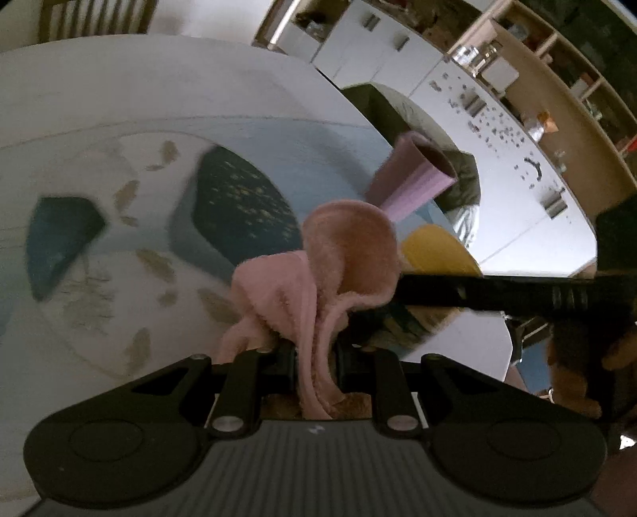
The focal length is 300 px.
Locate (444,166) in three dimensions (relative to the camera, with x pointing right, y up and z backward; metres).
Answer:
(0.161, 0.125, -0.336)

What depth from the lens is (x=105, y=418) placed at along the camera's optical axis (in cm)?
5.0

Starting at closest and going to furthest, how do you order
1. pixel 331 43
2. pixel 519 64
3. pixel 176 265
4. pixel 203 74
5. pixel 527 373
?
pixel 176 265 < pixel 203 74 < pixel 519 64 < pixel 527 373 < pixel 331 43

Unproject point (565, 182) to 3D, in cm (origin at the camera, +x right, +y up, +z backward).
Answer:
(151.2, 50.7, -127.3)

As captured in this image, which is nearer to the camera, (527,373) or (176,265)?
(176,265)

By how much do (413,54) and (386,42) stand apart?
25.0 centimetres

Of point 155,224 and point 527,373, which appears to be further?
point 527,373

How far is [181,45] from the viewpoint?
37.5 centimetres

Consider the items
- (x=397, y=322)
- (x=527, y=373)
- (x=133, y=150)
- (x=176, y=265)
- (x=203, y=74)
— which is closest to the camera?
(x=397, y=322)

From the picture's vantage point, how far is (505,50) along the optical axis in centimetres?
138.2

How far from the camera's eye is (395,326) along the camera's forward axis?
16.2 cm

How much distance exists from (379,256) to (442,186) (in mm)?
229

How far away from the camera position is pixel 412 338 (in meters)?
0.165

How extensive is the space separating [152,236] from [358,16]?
2598 millimetres

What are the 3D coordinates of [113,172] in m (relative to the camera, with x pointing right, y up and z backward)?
(-0.177, 0.082, -0.207)

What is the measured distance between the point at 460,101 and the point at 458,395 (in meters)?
2.065

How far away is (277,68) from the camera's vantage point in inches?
18.95

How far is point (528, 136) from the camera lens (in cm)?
134.2

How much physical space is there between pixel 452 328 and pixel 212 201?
0.995 feet

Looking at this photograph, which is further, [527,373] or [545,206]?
[527,373]

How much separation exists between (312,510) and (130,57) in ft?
1.706

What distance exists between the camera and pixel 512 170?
1482mm

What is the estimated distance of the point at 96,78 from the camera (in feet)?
0.801
